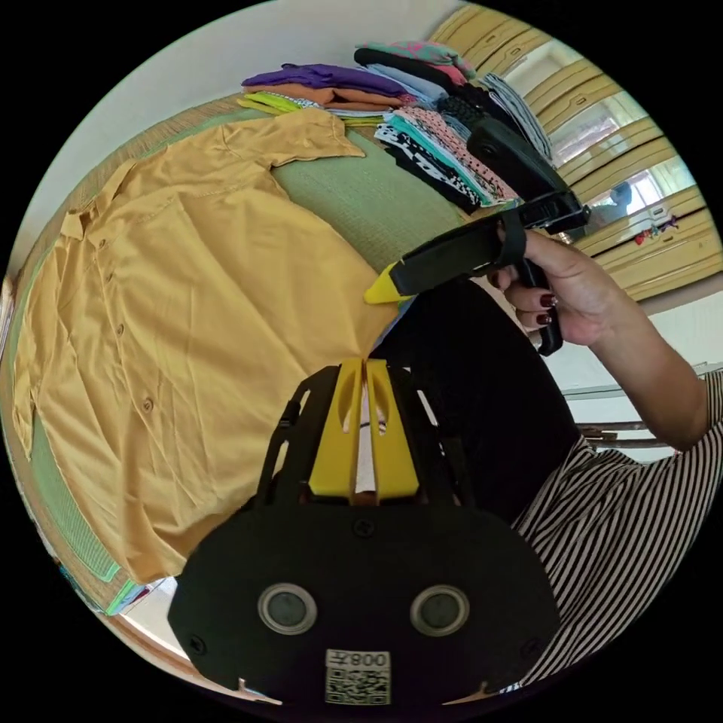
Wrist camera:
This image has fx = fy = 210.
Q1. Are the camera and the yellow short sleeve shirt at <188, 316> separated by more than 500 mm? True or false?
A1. False

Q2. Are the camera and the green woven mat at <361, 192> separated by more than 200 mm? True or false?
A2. True

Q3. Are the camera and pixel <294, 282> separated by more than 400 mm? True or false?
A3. False

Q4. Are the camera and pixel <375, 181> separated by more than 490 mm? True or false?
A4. False

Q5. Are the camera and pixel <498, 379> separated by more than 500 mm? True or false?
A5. False

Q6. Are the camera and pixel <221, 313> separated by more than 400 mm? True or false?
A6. False

